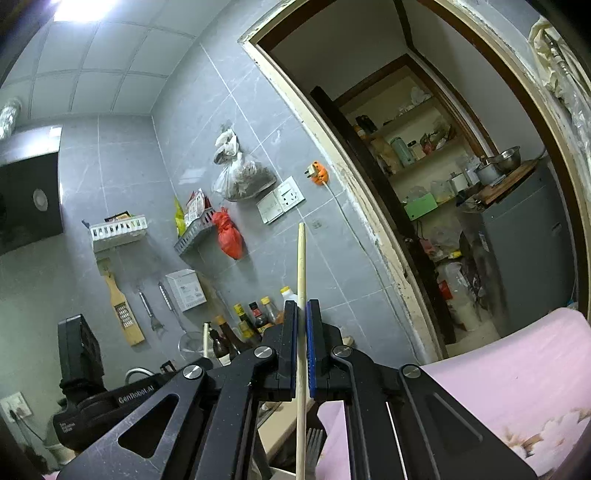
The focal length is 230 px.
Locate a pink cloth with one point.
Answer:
(516, 369)

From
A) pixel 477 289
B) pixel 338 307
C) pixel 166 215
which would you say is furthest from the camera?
pixel 477 289

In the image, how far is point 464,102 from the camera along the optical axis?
3.315 feet

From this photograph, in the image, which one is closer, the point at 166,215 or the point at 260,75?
the point at 260,75

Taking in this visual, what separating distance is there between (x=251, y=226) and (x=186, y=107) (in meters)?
0.745

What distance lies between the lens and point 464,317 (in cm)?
121.5

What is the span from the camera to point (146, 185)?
932 mm

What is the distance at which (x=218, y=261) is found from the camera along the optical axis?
96.4 centimetres

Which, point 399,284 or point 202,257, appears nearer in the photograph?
point 399,284

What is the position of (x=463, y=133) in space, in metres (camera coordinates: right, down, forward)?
(1.274, -0.892, 1.214)

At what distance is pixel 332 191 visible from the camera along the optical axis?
63.3 cm

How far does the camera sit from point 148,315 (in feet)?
2.376

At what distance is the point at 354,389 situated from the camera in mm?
61

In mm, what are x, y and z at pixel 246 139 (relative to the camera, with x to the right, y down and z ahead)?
(-182, -396, 737)

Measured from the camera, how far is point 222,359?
0.756m

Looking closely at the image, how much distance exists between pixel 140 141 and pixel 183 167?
0.411m

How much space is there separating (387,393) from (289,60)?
213.0 cm

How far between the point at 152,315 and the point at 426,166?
2.064m
